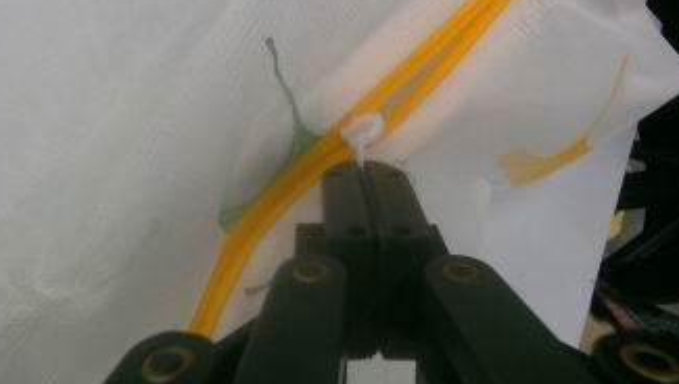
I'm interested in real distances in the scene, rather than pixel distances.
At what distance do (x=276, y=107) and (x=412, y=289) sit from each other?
0.07m

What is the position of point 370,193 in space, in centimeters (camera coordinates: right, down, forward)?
(0.6, 0.0, 9.7)

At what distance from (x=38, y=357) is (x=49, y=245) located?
2.9 centimetres

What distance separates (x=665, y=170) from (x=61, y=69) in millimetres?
1331

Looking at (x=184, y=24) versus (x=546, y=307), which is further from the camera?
(x=546, y=307)

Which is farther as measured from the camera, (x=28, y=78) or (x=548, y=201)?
(x=548, y=201)

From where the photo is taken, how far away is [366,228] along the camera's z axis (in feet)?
0.28

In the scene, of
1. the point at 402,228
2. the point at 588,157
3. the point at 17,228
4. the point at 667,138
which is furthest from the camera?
the point at 667,138

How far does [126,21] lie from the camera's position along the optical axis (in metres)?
0.14

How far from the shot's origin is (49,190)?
122 mm

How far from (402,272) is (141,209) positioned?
69 millimetres

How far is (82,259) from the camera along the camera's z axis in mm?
112

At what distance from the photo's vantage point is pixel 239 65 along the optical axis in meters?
0.13

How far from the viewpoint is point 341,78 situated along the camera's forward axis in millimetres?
134

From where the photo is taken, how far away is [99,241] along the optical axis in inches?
4.25

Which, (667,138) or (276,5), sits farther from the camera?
(667,138)

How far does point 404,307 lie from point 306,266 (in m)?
0.02

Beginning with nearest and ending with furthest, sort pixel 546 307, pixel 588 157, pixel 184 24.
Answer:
pixel 184 24
pixel 546 307
pixel 588 157

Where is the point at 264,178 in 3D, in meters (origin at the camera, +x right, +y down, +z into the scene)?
(-0.023, -0.004, 0.135)

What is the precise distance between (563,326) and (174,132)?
0.20m

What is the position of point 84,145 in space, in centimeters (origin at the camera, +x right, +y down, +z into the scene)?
(-7.4, -1.4, 12.8)

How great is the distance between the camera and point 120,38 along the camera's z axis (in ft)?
0.45

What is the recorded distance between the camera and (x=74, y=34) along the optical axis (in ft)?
0.43
